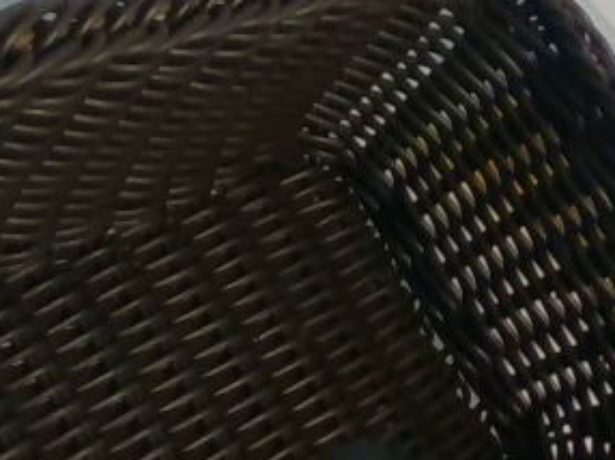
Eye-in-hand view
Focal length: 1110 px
> What is the distance between the spot at pixel (69, 297) and the spot at pixel (388, 87), measured point to point? Measure in inches.
3.8 in.
> Estimate depth: the spot at pixel (394, 351). Measure in inches.
11.8 in.
> Who is nearer to the camera, the spot at pixel (308, 179) or the spot at pixel (69, 383)?
The spot at pixel (69, 383).
> How far from the spot at pixel (78, 243) is the spot at pixel (573, 342)? Measure in inches.
5.0 in.
> How far from the camera would you say the spot at pixel (573, 342) is? Measure in inches.
11.6 in.
